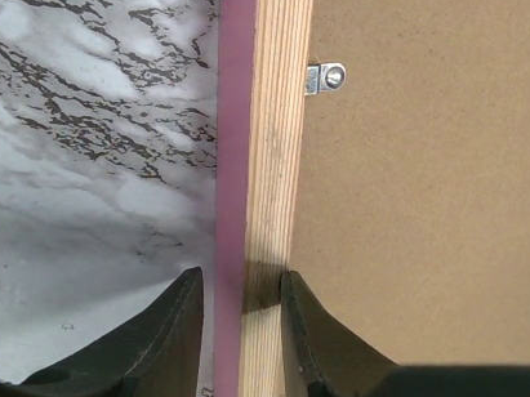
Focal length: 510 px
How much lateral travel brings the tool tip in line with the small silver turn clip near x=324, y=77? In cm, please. right: 2.4 centimeters
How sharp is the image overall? Slightly soft, low resolution
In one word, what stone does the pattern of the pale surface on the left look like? Marble
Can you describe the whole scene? Two dark gripper fingers are positioned on either side of a wooden strip with a pinkish-purple edge. To the right is a plain brown board with a small silver metal clip, and to the left is a white surface with dark veins.
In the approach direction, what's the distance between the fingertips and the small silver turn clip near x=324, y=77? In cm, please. 4.0 centimeters
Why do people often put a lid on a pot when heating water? A lid traps heat so the water boils faster.
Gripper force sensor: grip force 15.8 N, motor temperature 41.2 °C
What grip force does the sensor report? 15.8 N
